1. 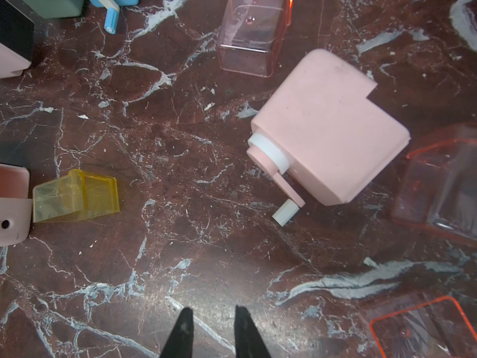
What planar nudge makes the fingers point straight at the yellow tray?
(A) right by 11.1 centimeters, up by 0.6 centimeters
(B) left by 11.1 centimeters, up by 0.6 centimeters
(B)
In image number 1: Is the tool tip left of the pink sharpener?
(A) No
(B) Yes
(B)
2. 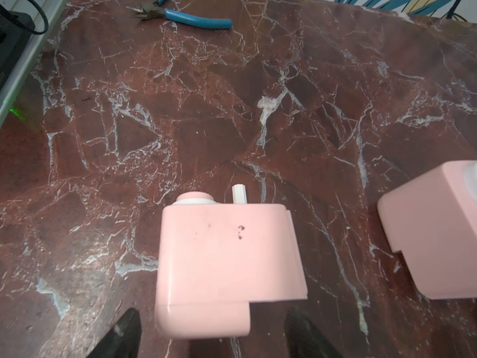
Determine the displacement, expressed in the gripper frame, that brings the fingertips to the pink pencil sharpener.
Right by 0.7 centimeters, up by 1.1 centimeters, forward by 2.8 centimeters
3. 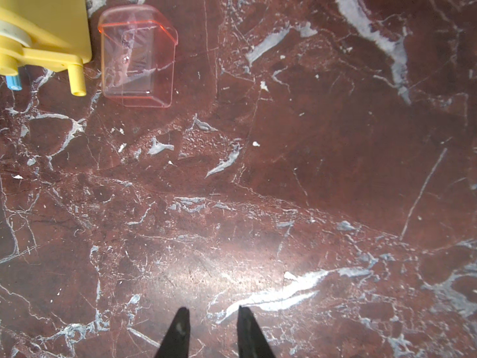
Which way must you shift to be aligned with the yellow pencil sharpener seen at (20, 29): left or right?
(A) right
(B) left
(B)
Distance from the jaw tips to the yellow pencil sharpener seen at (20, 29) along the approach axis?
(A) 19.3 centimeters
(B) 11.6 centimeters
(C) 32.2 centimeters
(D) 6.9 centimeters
(B)
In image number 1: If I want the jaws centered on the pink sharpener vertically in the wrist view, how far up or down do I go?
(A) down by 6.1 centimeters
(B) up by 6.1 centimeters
(B)
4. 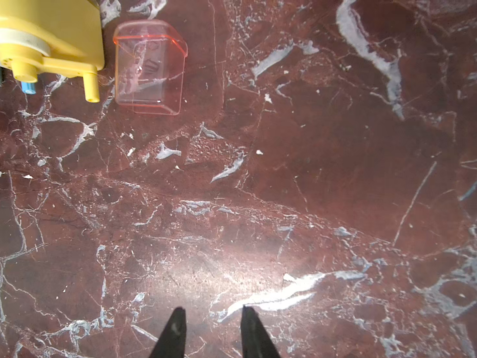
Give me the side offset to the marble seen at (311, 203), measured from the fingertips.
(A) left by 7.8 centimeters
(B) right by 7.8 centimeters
(B)
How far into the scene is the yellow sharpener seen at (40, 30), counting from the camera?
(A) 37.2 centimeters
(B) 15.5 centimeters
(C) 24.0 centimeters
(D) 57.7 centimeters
(B)
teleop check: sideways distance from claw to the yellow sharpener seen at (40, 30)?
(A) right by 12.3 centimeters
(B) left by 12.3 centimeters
(B)
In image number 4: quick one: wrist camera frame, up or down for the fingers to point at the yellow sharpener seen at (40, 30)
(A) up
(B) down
(A)
